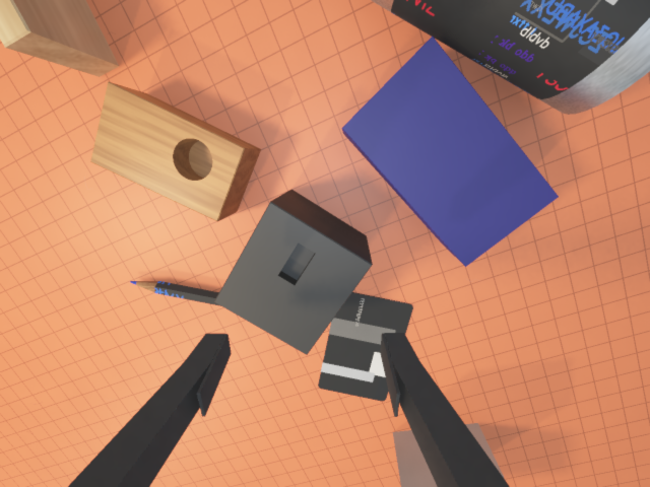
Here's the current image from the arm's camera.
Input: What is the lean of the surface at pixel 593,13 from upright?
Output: 63°
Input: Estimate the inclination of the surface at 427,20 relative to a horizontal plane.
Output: 85°
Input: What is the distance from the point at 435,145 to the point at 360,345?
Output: 0.15 m
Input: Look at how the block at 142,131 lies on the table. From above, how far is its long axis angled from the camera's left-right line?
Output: 25°
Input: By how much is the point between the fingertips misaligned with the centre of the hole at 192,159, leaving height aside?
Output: 0.10 m
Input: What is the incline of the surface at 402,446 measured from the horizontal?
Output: 90°
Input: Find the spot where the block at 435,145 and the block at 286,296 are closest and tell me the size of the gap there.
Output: 0.03 m
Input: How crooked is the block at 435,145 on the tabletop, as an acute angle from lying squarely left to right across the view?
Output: 46°
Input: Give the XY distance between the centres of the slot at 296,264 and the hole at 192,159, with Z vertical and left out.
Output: 0.08 m
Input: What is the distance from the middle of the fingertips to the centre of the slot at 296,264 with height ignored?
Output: 0.02 m
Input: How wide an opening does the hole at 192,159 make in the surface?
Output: 0.02 m
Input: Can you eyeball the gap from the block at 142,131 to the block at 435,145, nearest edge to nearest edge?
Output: 0.05 m
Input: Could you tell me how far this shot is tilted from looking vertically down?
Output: 17°
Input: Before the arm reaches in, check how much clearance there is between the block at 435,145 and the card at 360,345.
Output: 0.05 m
